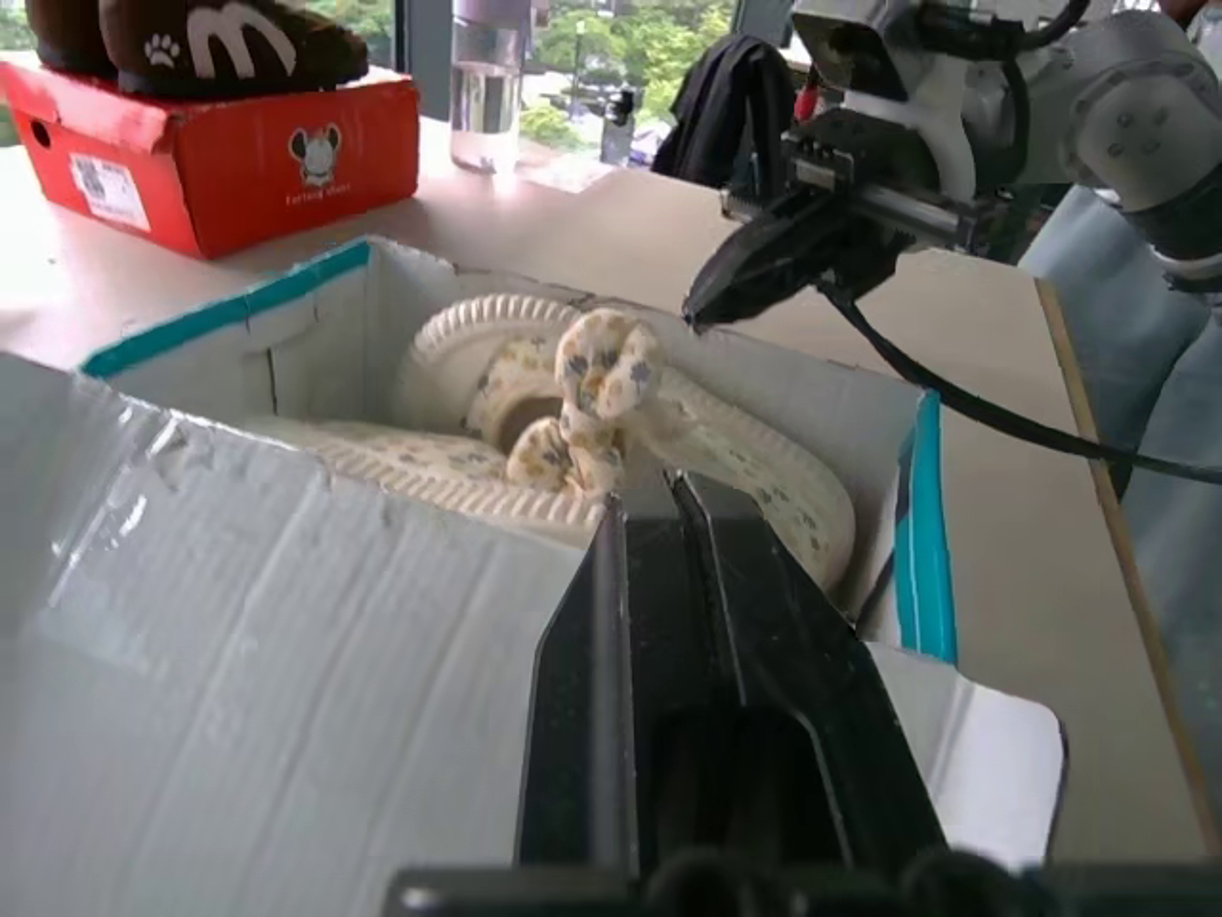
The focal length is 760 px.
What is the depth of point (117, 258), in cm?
44.5
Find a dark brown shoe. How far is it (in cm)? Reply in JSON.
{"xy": [176, 48], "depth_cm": 41.1}
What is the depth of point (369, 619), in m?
0.15
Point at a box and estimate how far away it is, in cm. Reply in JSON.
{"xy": [210, 180], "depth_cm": 43.2}
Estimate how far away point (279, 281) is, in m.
0.24
